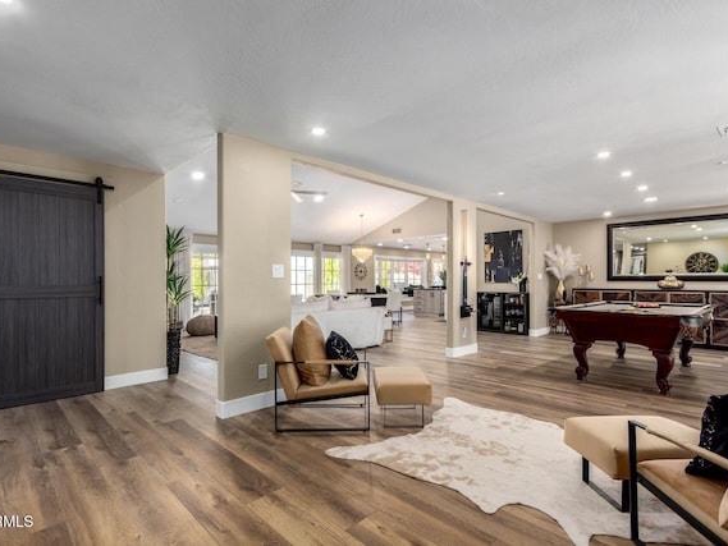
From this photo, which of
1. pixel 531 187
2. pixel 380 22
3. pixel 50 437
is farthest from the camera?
pixel 531 187

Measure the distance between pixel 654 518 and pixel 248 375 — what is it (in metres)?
3.03

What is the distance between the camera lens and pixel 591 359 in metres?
6.09

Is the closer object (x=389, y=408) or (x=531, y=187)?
(x=389, y=408)

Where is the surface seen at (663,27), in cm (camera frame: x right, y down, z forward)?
(157, -129, 209)

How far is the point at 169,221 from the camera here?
878cm

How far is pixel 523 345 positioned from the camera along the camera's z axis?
726 centimetres

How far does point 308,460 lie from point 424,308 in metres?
10.7

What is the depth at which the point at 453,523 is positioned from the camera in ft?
6.52

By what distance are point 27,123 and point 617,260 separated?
9.76 m

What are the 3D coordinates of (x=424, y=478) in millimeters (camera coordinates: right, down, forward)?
(368, 1272, 2400)

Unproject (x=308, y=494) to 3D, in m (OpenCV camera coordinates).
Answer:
(-0.32, 1.28, 2.22)

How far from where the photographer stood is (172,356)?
16.2 ft

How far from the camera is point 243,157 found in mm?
3590

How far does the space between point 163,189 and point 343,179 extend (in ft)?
14.7

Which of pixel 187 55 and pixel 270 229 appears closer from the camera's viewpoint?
pixel 187 55

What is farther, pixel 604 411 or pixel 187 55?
pixel 604 411

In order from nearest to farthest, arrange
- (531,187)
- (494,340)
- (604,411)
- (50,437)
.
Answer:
(50,437) → (604,411) → (531,187) → (494,340)

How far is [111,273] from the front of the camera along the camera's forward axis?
435 cm

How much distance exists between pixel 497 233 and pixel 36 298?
852 cm

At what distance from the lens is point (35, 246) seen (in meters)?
3.81

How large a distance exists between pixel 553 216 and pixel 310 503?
7947 millimetres

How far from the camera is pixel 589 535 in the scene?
75.1 inches
